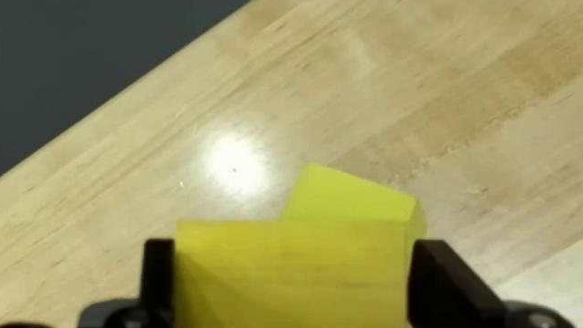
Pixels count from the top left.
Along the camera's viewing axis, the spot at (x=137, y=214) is 0.319 m out.
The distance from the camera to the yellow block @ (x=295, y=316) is 0.146 m.
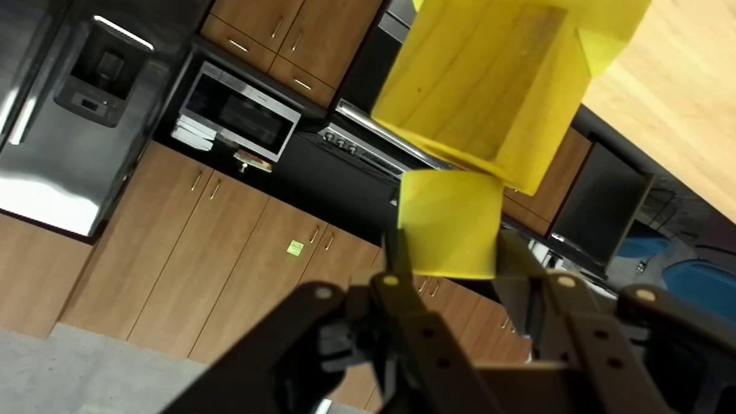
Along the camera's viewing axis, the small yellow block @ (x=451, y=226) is 0.154 m out.
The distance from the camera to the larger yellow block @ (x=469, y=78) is 0.140 m.
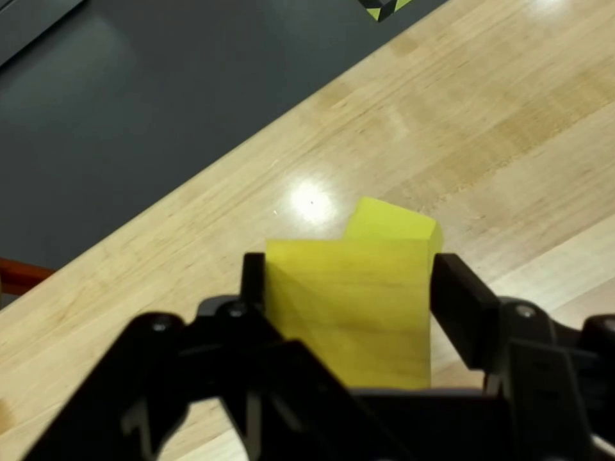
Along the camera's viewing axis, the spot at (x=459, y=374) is 0.262 m out.
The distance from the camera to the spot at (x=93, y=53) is 2.141 m.
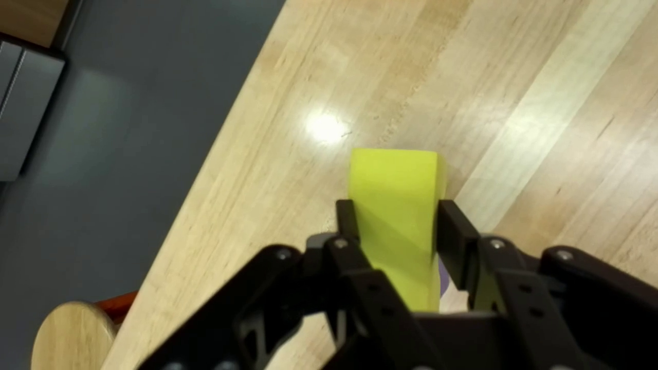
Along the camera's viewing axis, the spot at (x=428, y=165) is 0.155 m out.
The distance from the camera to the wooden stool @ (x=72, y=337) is 0.888 m.
